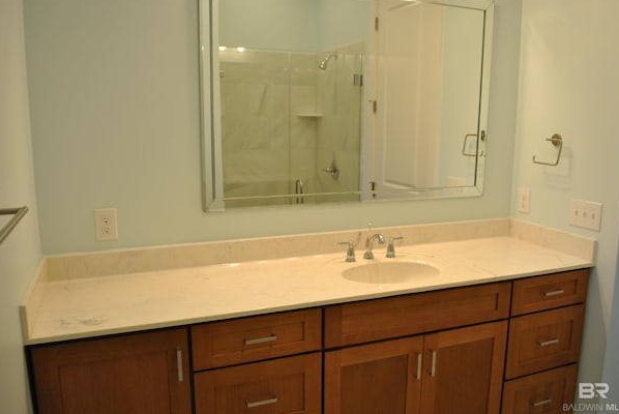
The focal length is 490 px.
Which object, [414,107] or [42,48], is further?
[414,107]

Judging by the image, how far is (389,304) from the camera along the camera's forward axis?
1673mm

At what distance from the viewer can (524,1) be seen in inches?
89.2

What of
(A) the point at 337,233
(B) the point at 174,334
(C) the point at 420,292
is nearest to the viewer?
(B) the point at 174,334

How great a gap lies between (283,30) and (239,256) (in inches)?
35.7

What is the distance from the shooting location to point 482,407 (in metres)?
1.91

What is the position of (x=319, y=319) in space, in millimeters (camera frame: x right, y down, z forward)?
(32, 366, 1585)

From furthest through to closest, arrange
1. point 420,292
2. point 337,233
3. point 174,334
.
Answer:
1. point 337,233
2. point 420,292
3. point 174,334

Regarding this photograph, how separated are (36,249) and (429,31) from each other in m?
1.80

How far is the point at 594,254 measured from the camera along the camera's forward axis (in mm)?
1980

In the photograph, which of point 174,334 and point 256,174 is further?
point 256,174

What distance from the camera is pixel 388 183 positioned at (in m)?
2.20

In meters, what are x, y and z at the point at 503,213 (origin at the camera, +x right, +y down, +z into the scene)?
(0.97, 0.03, 2.43)

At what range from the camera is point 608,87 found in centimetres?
189

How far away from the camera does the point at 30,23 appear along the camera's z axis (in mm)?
1605

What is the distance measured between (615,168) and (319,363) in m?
1.37

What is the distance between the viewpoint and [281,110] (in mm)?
1930

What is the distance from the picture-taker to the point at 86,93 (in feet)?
5.58

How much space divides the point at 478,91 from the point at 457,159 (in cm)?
33

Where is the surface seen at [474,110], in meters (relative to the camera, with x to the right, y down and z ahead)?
(0.78, -0.46, 2.30)

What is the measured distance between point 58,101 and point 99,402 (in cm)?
99

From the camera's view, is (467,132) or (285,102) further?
(467,132)

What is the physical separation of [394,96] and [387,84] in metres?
0.07
